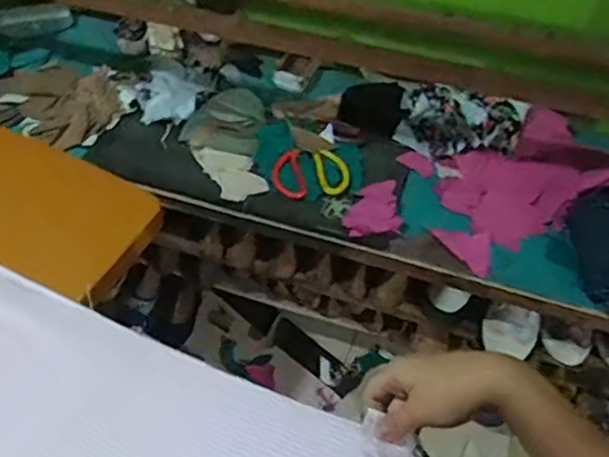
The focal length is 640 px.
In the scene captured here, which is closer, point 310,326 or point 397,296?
point 397,296

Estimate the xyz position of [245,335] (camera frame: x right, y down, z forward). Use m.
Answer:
(-0.152, 0.271, 1.620)

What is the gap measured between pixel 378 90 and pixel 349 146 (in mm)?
213

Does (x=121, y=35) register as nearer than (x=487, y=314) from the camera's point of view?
No

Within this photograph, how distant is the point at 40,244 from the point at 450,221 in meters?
0.661

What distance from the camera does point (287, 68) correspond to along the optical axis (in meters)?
1.290

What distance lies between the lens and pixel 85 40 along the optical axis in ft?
4.490

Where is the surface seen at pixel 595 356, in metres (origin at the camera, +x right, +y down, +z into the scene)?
(0.531, 0.234, 1.200)

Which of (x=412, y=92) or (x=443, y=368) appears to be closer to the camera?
(x=443, y=368)

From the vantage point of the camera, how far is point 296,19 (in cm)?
118.6

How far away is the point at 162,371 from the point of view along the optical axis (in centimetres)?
66.8

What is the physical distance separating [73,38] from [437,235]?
0.897 meters

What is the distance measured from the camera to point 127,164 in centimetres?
115.6

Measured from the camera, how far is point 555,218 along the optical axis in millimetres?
1068

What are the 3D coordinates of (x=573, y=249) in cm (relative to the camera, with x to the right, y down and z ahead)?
(42.7, 3.3, 103.7)

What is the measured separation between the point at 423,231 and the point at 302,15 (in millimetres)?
453

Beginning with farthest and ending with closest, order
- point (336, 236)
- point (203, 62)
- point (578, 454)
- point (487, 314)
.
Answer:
point (203, 62), point (487, 314), point (336, 236), point (578, 454)

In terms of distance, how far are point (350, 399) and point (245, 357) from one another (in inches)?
11.12

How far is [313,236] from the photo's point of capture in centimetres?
104.4

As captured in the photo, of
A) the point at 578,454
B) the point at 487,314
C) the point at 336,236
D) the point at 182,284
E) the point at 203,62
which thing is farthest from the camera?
the point at 182,284

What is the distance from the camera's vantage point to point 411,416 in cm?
46.3

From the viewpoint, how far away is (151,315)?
5.276 ft

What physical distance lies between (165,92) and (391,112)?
46.0cm
